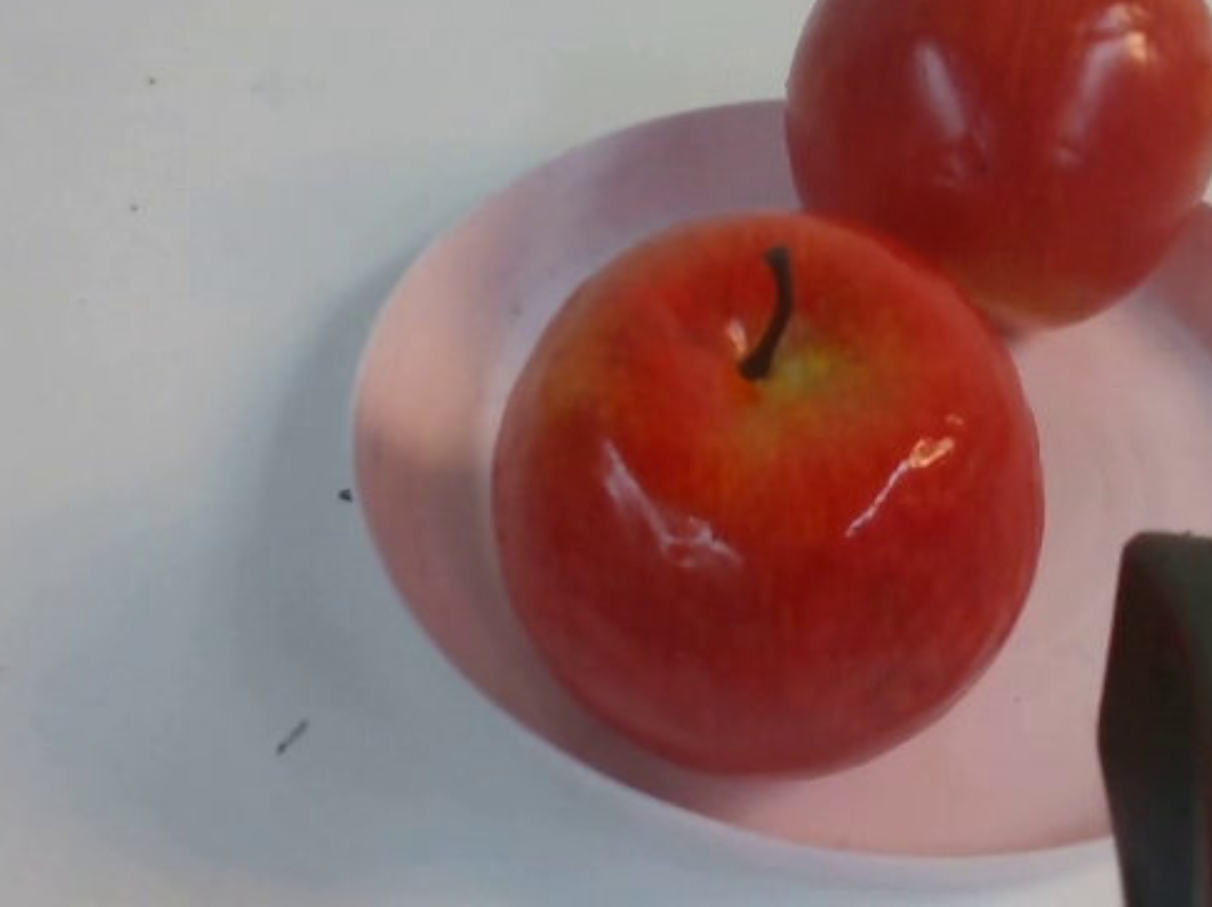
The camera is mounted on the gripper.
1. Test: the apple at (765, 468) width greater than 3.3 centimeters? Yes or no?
Yes
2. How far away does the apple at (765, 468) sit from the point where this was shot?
Maybe 18.9 centimeters.
